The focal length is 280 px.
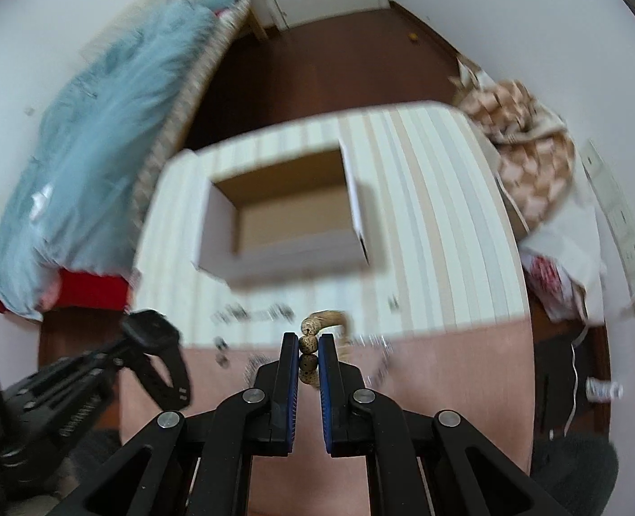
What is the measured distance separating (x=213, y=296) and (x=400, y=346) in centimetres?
24.0

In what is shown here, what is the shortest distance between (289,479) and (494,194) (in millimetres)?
416

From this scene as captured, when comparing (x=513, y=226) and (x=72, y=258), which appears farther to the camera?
(x=513, y=226)

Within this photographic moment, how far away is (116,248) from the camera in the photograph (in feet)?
1.394

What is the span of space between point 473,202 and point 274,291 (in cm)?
26.8

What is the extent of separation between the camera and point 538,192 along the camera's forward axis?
0.501 metres

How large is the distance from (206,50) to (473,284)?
3.846ft

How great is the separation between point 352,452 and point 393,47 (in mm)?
1739

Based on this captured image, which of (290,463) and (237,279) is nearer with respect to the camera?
(290,463)

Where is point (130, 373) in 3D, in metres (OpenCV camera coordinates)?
(-0.296, 0.181, 0.336)

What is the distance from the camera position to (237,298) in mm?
333

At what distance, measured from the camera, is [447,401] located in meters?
0.227

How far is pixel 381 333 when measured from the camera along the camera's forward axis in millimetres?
273

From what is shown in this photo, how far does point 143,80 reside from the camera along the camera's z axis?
543 mm

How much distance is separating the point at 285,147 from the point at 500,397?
1.449ft

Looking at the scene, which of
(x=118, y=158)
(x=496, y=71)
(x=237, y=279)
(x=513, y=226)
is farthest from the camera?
(x=496, y=71)

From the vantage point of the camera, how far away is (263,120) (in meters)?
1.170

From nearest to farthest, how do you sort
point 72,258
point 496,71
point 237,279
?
point 237,279, point 72,258, point 496,71

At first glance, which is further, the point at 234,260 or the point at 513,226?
the point at 513,226

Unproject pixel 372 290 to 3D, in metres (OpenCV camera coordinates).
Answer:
(0.059, 0.034, 0.293)

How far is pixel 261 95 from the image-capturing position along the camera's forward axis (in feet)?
4.163

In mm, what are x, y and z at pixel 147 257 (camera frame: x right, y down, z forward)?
(-294, -4, 414)

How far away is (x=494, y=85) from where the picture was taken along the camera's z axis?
544mm
